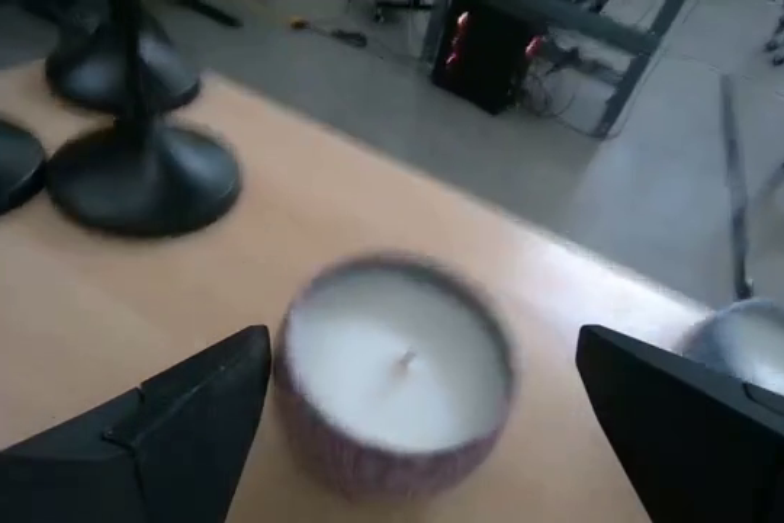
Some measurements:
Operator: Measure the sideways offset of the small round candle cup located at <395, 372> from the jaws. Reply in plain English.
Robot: For the small round candle cup located at <395, 372>: 0.9 cm to the left.
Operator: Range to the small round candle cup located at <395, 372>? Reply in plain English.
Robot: Looks like 11.8 cm.
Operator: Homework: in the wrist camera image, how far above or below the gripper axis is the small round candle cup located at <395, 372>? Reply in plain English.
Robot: Just 1.1 cm down.
